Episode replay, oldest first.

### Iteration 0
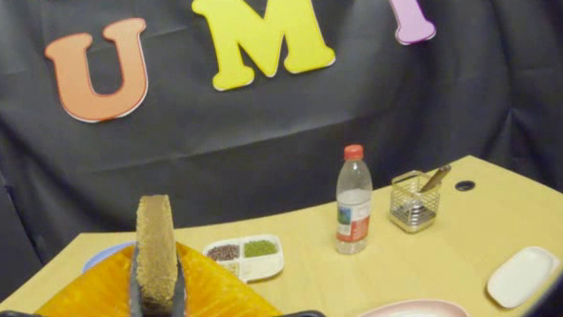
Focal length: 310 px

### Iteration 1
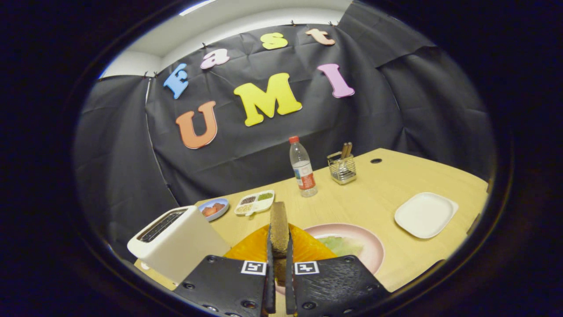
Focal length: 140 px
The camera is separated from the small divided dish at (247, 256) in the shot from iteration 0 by 59.4 centimetres.
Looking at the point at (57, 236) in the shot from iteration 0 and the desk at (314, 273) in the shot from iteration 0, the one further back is the point at (57, 236) in the shot from iteration 0.
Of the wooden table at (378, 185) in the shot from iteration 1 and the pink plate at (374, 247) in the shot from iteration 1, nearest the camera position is the pink plate.
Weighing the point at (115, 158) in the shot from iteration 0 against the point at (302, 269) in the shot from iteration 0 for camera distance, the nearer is the point at (302, 269) in the shot from iteration 0.
